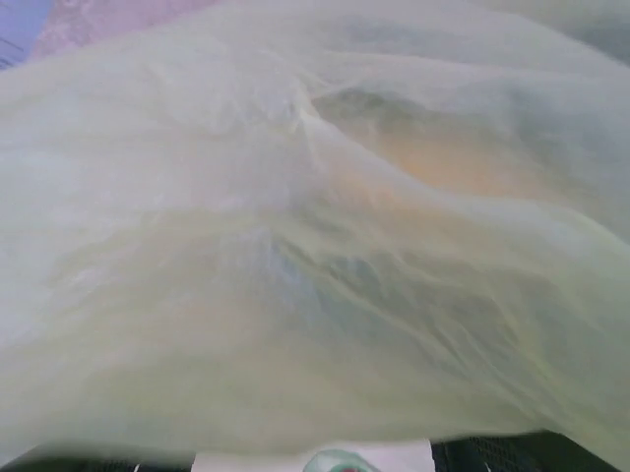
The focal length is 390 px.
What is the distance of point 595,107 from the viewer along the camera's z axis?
0.630ft

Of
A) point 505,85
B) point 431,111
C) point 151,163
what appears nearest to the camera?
point 505,85

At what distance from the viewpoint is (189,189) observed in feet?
0.98

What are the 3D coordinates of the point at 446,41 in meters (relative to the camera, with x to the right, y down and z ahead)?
(0.078, -0.112, 0.224)

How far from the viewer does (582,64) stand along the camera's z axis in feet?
0.64

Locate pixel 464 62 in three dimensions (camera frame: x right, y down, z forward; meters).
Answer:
(0.086, -0.098, 0.220)

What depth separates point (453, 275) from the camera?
235mm

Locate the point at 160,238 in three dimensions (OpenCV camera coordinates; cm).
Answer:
(-11.4, 0.4, 29.0)

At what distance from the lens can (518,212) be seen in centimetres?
22.8

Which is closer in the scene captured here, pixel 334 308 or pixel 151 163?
pixel 334 308

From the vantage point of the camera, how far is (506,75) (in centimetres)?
21.0

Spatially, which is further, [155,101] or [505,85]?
[155,101]

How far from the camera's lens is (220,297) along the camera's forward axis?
10.17 inches

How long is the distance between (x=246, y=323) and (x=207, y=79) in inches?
7.67

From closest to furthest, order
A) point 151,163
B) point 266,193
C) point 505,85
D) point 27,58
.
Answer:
1. point 505,85
2. point 266,193
3. point 151,163
4. point 27,58

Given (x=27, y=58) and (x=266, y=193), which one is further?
(x=27, y=58)

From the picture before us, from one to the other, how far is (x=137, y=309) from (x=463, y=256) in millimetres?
219

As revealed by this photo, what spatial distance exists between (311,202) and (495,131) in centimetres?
12.3

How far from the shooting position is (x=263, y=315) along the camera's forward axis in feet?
0.81

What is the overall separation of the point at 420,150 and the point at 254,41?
0.15 m

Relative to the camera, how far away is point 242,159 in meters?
0.29

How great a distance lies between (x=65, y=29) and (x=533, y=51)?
0.39 m

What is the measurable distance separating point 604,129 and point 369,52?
0.447ft
